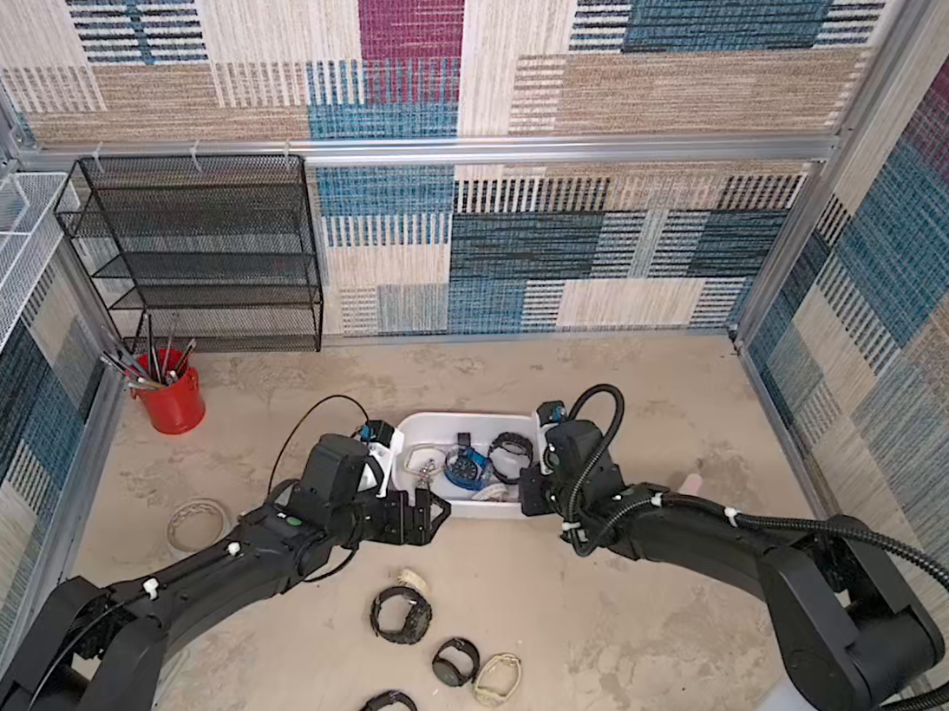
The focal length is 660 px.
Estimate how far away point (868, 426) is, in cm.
94.5
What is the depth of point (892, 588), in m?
0.49
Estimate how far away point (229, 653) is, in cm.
87.3
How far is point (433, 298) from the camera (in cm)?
121.0
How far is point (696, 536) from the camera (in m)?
0.59
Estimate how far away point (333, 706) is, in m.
0.83
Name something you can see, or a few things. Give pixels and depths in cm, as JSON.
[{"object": "black slim band watch", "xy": [456, 661], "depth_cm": 86.6}, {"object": "translucent blue watch", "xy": [471, 469], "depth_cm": 103.7}, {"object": "large black sport watch", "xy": [417, 623], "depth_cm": 85.6}, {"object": "black rugged digital watch", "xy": [508, 441], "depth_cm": 102.4}, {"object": "beige strap steel watch", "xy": [410, 577], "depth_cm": 88.6}, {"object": "clear ring bracelet", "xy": [192, 521], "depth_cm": 99.3}]
